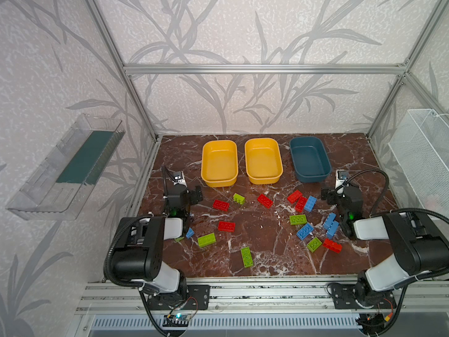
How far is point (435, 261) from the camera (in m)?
0.45
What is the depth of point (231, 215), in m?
0.94
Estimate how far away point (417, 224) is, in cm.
53.3
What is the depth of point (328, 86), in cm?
105.4
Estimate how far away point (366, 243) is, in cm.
86.9
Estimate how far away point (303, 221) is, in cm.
91.0
